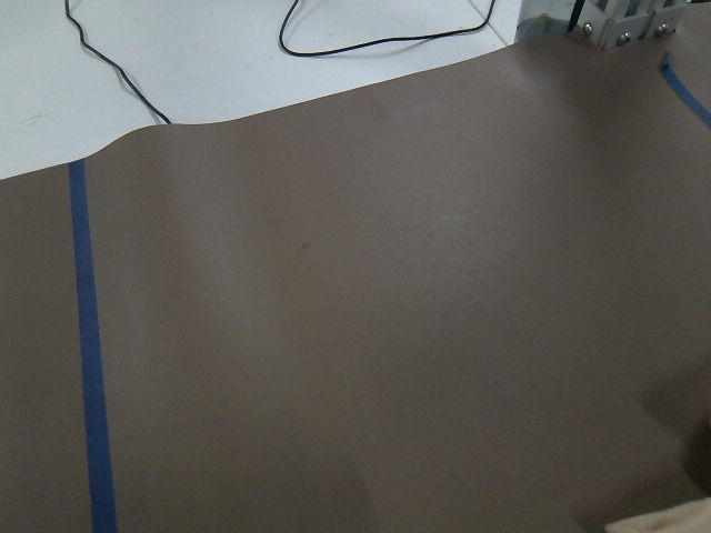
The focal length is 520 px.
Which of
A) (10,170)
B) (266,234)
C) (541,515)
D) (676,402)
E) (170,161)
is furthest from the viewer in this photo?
(10,170)

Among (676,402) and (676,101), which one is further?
(676,101)

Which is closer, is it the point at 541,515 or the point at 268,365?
the point at 541,515

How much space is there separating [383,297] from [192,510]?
5.26 inches

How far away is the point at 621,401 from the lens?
0.240 m

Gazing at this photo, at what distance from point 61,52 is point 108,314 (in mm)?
444

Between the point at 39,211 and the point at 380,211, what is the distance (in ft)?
0.677

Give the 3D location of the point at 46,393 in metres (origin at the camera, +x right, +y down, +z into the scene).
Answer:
(-0.151, 0.061, 0.251)

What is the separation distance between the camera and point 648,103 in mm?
346

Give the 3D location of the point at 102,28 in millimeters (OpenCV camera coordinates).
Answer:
(-292, -278, 592)

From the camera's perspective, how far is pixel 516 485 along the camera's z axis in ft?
0.728

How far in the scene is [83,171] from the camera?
12.94 inches

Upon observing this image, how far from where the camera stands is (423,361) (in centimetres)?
25.3

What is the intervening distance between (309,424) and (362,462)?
1.18 inches

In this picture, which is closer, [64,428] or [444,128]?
[64,428]

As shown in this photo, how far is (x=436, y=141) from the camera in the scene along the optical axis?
334 mm

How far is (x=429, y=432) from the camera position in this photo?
0.771 ft

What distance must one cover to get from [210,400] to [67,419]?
2.67 inches

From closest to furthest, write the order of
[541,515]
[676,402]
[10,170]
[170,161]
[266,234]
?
1. [541,515]
2. [676,402]
3. [266,234]
4. [170,161]
5. [10,170]

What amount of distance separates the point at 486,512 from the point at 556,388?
6.7cm

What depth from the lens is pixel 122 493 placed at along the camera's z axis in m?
0.226

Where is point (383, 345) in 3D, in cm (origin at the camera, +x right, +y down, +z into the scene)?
(1.4, 3.8, 25.9)

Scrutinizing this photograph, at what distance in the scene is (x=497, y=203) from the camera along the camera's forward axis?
1.000 ft
